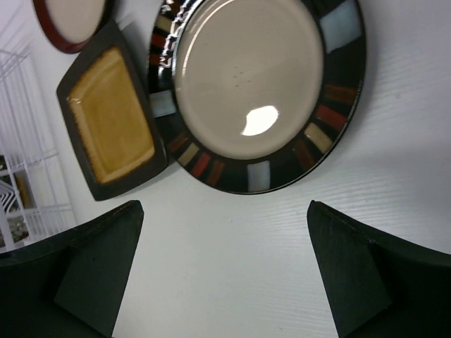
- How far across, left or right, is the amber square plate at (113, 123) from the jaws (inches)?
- 6 inches left, approximately.
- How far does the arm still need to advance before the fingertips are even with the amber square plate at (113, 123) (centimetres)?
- Still 22 centimetres.
